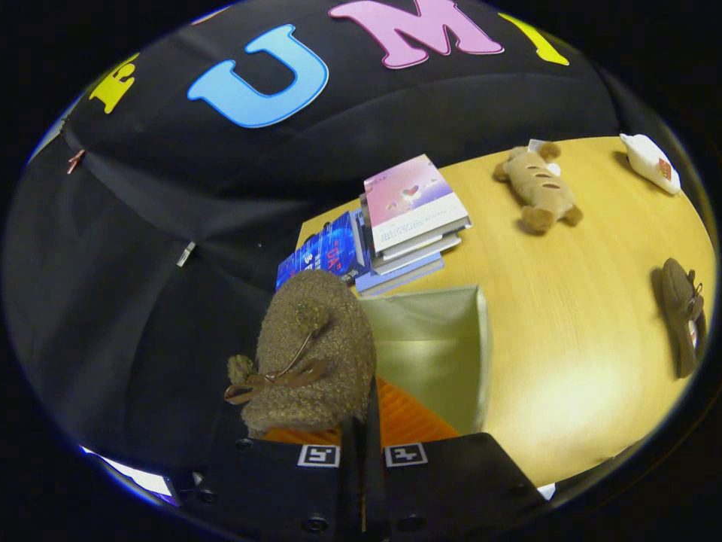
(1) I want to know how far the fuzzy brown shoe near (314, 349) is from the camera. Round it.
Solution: The fuzzy brown shoe near (314, 349) sits about 12 centimetres away.
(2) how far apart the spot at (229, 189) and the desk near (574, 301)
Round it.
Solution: My estimate is 92 centimetres.
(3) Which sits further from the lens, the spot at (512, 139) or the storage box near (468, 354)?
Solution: The spot at (512, 139), by depth.
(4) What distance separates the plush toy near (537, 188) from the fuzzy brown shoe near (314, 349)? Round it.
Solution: About 43 centimetres, straight-line.
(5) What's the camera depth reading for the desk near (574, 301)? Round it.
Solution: About 26 centimetres.
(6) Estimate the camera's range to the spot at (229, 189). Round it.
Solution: That's 68 centimetres.
